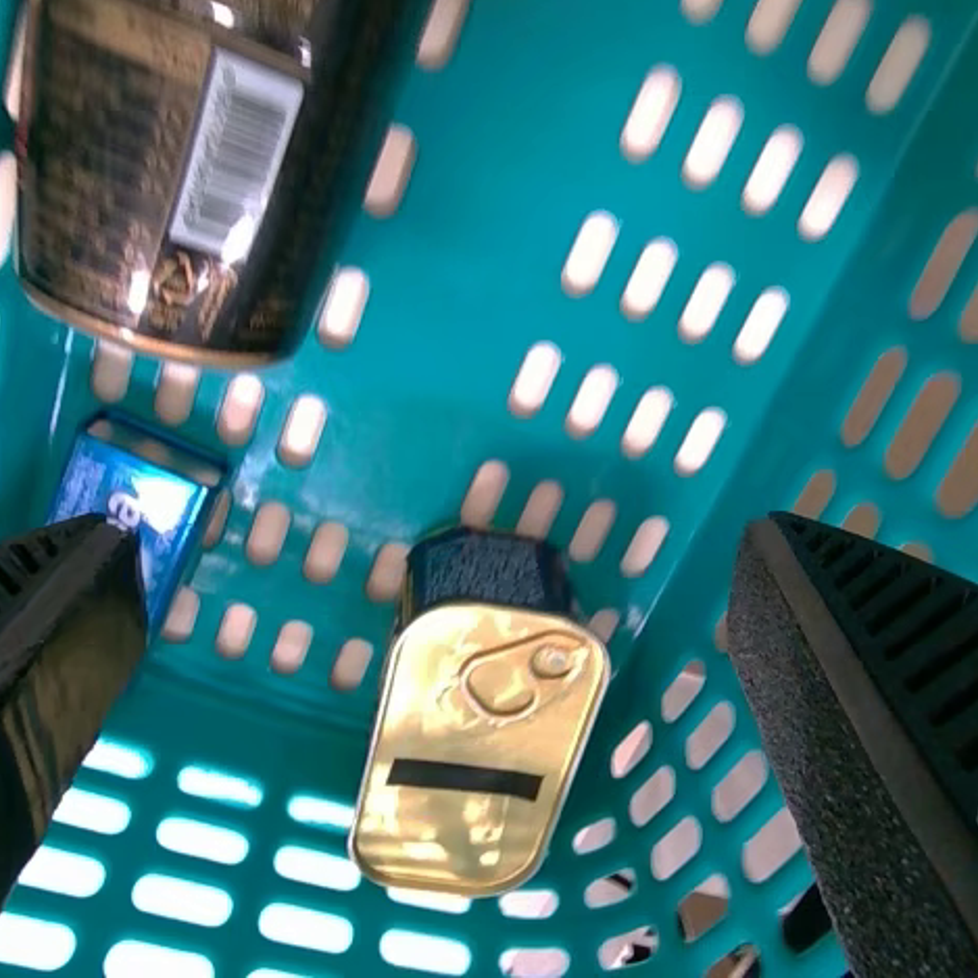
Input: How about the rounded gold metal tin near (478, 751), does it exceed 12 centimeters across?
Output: No
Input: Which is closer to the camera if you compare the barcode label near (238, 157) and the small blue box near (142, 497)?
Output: That would be the barcode label.
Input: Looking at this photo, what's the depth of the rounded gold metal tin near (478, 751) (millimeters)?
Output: 218 millimeters from the camera.
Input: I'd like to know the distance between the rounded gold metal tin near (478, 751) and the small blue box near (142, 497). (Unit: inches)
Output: My estimate is 4.4 inches.
